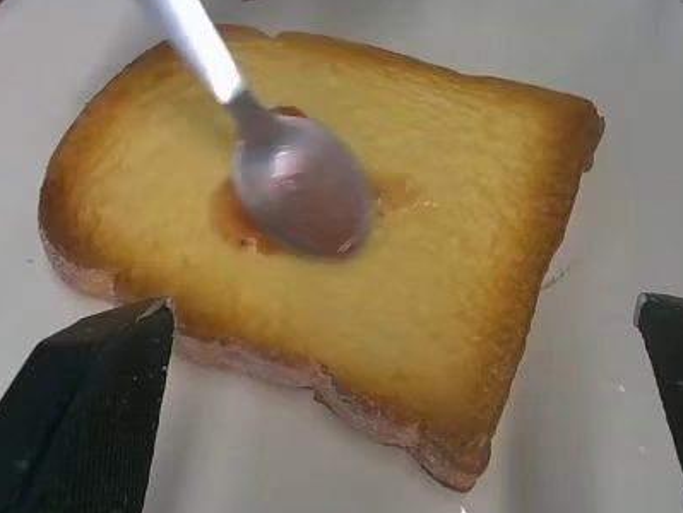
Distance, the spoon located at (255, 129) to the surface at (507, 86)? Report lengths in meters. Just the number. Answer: 0.076
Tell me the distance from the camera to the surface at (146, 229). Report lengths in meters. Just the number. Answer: 0.163
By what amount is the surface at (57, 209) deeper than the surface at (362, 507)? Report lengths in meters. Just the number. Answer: 0.026
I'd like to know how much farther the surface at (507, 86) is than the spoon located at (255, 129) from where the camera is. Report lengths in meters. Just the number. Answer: 0.032
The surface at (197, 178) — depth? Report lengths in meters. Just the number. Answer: 0.172
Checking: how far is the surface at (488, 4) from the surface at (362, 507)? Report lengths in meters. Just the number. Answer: 0.178
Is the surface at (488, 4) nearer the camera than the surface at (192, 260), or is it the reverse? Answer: surface at (192, 260)
